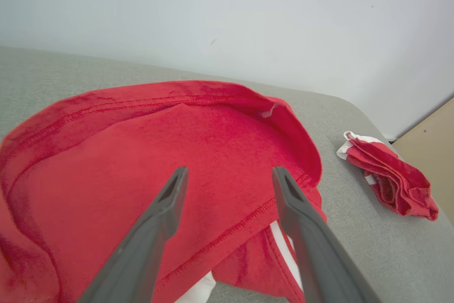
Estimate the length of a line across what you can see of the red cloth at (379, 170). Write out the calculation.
True span ≈ 17.6 cm
Opposite edges: (344, 144), (438, 215)
Span in the image = sqrt((438 - 344)^2 + (215 - 144)^2) = 118 px
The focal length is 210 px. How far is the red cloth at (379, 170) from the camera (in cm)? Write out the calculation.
Depth = focal length * true span / span in the image = 210 * 17.6 / 118 = 31.3 cm
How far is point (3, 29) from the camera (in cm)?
34.6
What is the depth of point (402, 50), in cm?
67.2
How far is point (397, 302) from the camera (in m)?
0.241
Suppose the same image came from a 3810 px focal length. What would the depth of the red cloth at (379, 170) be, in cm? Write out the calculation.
Depth = focal length * true span / span in the image = 3810 * 17.6 / 118 = 568.3 cm
